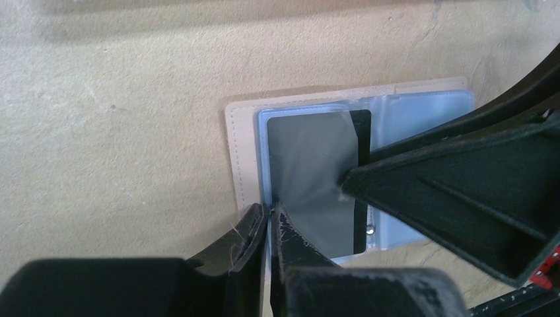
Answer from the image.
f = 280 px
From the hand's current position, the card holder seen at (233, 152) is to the left.
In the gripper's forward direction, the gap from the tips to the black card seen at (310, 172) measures 0.02m.
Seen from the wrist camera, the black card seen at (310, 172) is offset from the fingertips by 0.02m right.
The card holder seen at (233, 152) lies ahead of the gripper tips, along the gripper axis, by 0.02m.
